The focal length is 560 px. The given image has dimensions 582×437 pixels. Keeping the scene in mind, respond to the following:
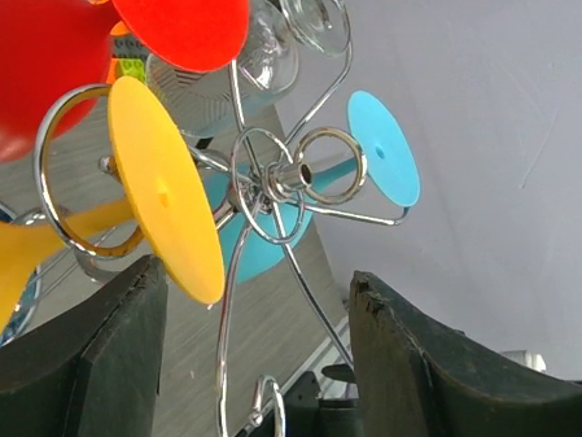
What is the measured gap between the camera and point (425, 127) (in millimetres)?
817

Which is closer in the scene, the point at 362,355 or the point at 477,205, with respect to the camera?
the point at 362,355

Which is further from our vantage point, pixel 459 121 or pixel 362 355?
pixel 459 121

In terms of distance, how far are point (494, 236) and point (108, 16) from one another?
0.708 metres

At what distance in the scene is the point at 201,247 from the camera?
0.179 m

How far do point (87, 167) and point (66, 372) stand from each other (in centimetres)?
52.9

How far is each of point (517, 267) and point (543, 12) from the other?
0.352 meters

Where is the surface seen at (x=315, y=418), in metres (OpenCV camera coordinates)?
(0.029, 0.244, 0.691)

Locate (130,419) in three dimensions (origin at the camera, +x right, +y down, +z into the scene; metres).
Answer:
(-0.029, 0.036, 0.100)

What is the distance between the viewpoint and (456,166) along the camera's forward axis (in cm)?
81.7

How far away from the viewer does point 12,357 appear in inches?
3.20

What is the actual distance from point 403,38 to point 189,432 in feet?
1.917

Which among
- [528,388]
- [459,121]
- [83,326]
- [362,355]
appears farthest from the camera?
[459,121]

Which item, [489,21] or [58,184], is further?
[489,21]

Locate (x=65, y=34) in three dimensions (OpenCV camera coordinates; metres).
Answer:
(-0.098, -0.080, 0.237)

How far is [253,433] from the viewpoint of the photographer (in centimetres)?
68.5

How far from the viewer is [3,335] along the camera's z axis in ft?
1.476

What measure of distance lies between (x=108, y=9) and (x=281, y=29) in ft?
0.371

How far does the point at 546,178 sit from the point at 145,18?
0.698 m

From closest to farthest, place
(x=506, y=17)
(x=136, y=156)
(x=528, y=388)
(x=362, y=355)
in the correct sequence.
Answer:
(x=528, y=388) → (x=362, y=355) → (x=136, y=156) → (x=506, y=17)

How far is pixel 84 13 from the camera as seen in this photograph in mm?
237

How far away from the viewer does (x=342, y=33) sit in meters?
0.307

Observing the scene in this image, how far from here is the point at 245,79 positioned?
30.9 cm
